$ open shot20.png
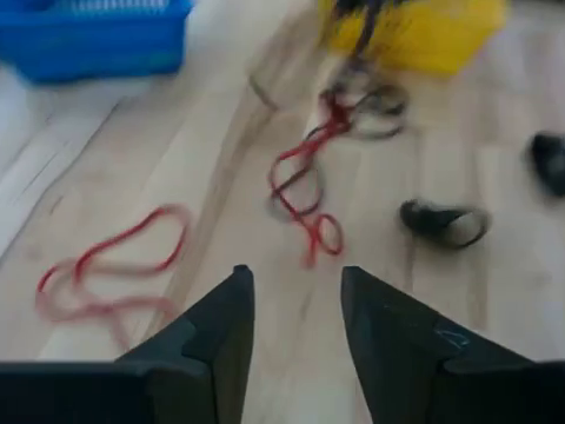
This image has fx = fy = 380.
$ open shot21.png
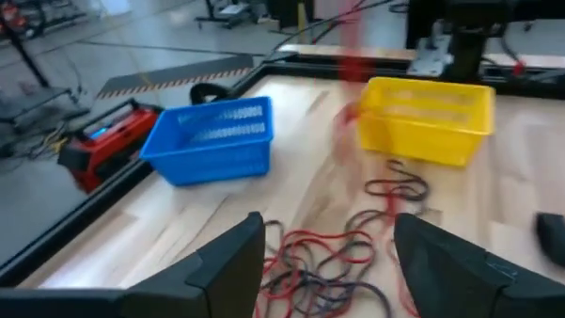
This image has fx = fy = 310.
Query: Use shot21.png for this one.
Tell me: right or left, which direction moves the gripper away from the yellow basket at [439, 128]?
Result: left
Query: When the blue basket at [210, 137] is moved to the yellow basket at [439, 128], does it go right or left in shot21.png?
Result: right
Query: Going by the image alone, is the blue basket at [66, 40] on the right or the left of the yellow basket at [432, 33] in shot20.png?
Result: left
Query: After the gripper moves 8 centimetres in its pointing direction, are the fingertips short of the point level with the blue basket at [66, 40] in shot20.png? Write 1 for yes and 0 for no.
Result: 1
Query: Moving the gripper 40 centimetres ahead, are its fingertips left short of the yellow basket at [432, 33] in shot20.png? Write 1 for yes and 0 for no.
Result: 0
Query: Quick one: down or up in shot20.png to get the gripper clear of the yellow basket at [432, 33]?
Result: down
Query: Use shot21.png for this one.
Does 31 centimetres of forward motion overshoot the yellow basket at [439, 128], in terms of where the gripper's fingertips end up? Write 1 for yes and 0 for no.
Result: 1
